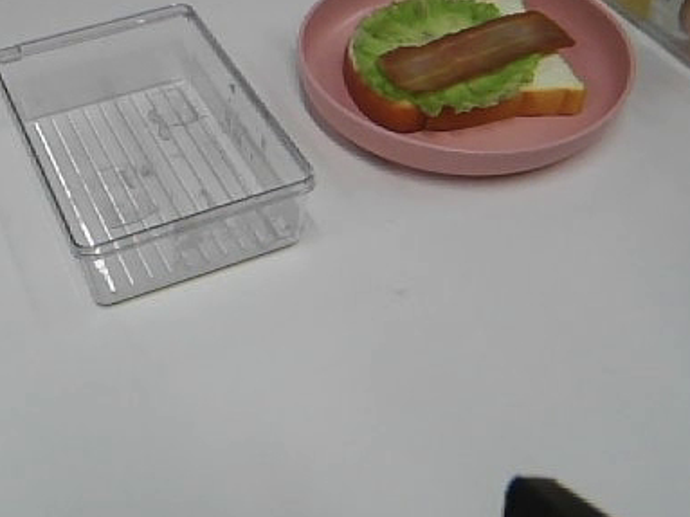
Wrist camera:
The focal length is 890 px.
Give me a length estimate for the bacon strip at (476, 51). 12.1 cm end to end.
